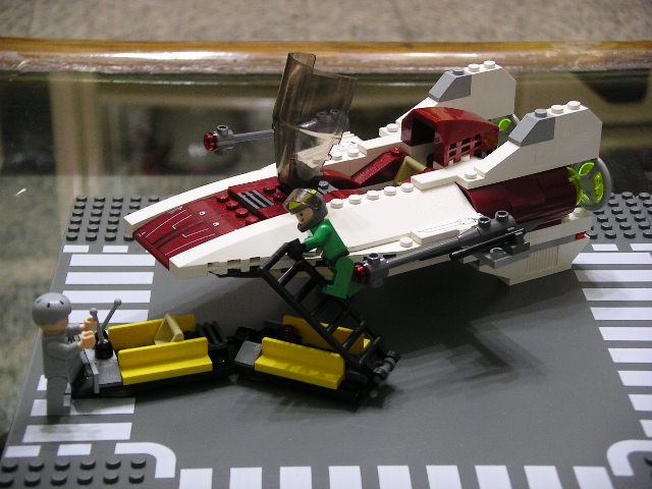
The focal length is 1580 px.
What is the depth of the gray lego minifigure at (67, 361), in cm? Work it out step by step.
Edge pixels: (49, 292), (67, 414)
Physical span ≈ 4.2 cm
Span in pixels = sqrt((67 - 49)^2 + (414 - 292)^2) = 123 px
Distance from the camera = focal length * physical span / span in pixels = 1580 * 4.2 / 123 = 54.0 cm
